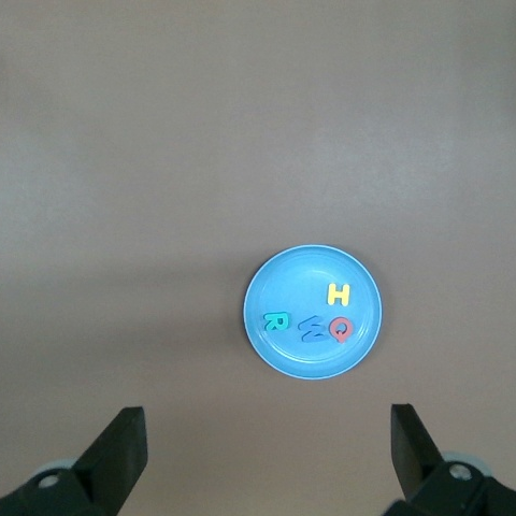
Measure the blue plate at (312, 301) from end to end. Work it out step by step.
True size ≈ 19.6 cm
Edges: (244, 312), (381, 312)
Apparent size = 381 - 244 = 137 px
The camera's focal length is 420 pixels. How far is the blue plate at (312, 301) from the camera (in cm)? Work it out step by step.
Depth = focal length · true size / apparent size = 420 · 19.6 / 137 = 60.1 cm
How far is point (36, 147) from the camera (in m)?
0.596
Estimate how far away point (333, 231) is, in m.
0.606
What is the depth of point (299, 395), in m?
0.633
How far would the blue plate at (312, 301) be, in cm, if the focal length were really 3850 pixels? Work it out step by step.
Depth = focal length · true size / apparent size = 3850 · 19.6 / 137 = 550.8 cm
